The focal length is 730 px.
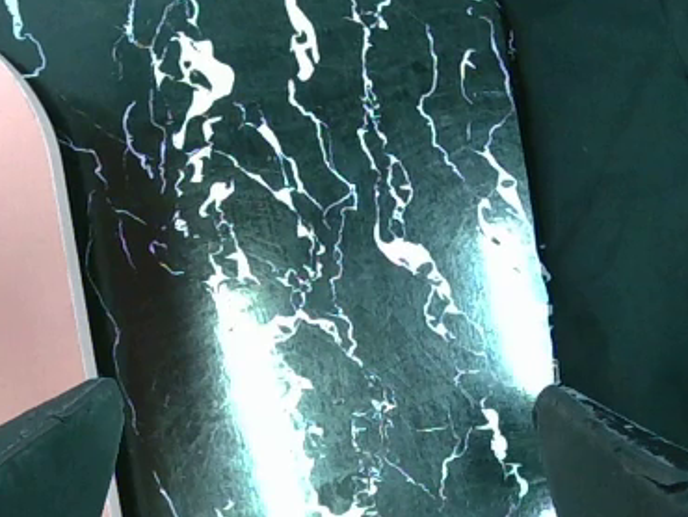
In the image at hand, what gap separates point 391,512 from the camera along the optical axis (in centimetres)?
38.4

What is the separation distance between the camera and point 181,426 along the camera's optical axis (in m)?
0.383

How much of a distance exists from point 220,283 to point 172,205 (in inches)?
1.89

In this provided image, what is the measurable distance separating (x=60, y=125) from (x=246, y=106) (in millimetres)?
98

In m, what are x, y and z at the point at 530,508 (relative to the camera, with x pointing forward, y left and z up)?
(0.384, -0.101, -0.135)

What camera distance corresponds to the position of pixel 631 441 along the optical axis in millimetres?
109

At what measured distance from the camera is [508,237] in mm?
382

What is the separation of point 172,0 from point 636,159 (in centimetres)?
25.4

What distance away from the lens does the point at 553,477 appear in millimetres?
139

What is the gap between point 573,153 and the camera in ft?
1.248

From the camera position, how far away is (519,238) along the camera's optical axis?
1.254ft

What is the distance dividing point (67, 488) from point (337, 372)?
270 mm

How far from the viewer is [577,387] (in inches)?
15.08

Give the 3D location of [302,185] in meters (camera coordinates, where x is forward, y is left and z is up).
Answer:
(0.382, 0.022, 0.038)

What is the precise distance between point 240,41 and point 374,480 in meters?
0.242

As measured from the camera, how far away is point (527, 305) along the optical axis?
1.256ft

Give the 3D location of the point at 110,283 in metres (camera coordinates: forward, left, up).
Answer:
(0.383, 0.124, -0.014)

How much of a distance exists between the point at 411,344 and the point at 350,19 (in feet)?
0.563
